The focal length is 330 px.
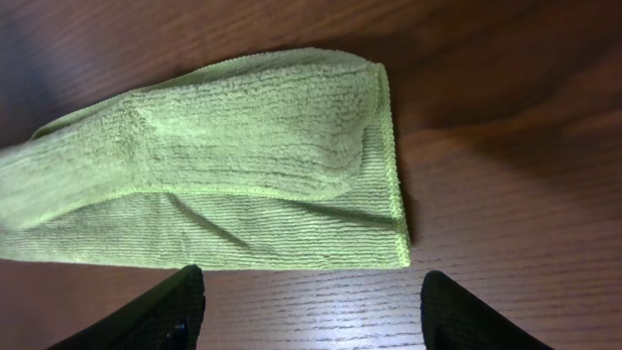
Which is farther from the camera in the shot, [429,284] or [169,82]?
[169,82]

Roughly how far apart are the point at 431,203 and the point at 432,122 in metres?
0.038

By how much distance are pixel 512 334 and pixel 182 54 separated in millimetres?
214

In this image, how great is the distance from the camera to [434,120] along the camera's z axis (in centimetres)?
15.3

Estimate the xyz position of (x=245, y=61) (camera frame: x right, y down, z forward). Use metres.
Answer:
(-0.035, -0.061, 0.176)

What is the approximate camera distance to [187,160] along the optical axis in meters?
0.183

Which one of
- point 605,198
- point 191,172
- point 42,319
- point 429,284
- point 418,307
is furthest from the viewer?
point 42,319

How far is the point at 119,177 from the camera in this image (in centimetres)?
20.1

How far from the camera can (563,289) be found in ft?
0.456

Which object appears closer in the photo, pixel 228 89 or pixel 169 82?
pixel 228 89

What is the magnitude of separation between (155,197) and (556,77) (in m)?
0.219

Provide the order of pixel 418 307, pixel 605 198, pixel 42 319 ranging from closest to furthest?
pixel 605 198
pixel 418 307
pixel 42 319

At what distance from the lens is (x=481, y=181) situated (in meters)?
0.148

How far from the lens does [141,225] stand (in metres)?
0.207

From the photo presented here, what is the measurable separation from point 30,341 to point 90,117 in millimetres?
241

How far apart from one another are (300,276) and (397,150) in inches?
3.48

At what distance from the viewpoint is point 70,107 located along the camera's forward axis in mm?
249

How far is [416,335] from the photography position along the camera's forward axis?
163 millimetres

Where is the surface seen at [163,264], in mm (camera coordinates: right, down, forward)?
(-91, 56, 203)

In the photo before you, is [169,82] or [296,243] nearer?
[296,243]

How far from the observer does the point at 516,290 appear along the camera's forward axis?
146 mm

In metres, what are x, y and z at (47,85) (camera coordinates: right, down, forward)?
(-0.208, -0.071, 0.256)
